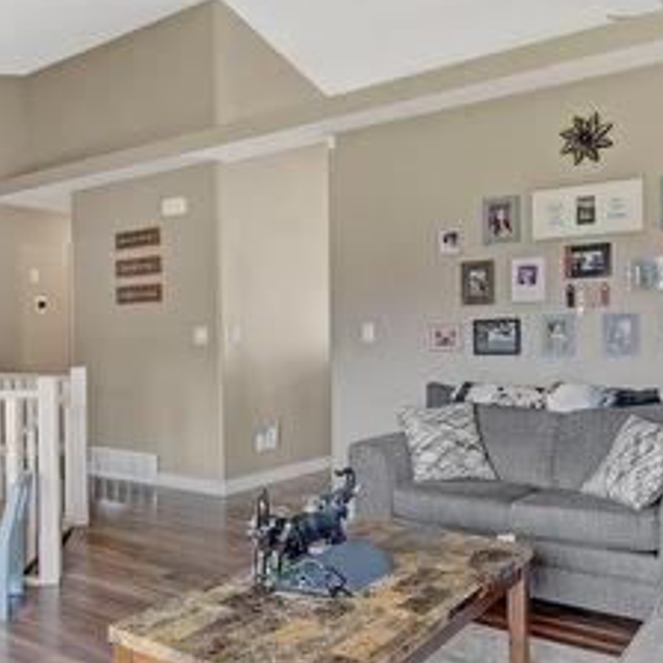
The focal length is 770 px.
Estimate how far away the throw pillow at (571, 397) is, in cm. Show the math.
Endpoints: (546, 397), (606, 397)
Actual size ≈ 29.5 cm
Size in the image = 606 - 546 = 60 px
Distance = focal length × actual size / size in the image = 770 × 29.5 / 60 = 378.6 cm
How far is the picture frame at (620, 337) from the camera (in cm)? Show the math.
Endpoints: (620, 312), (620, 357)
Actual size ≈ 22.6 cm
Size in the image = 357 - 312 = 45 px
Distance = focal length × actual size / size in the image = 770 × 22.6 / 45 = 386.7 cm
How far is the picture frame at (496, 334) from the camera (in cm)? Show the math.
Endpoints: (472, 336), (522, 336)
Actual size ≈ 27.5 cm
Size in the image = 522 - 472 = 50 px
Distance = focal length × actual size / size in the image = 770 × 27.5 / 50 = 423.5 cm
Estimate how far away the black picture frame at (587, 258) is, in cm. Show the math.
Endpoints: (562, 260), (612, 260)
Actual size ≈ 25.4 cm
Size in the image = 612 - 562 = 50 px
Distance = focal length × actual size / size in the image = 770 × 25.4 / 50 = 391.2 cm
